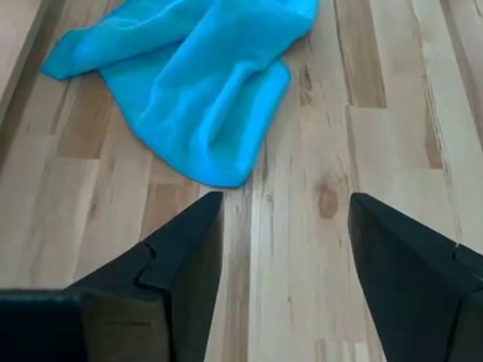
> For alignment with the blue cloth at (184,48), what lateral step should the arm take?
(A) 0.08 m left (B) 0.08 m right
(A) 0.08 m left
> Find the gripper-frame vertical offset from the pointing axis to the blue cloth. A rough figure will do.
0.01 m up
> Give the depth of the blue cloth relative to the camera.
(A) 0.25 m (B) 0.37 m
(B) 0.37 m
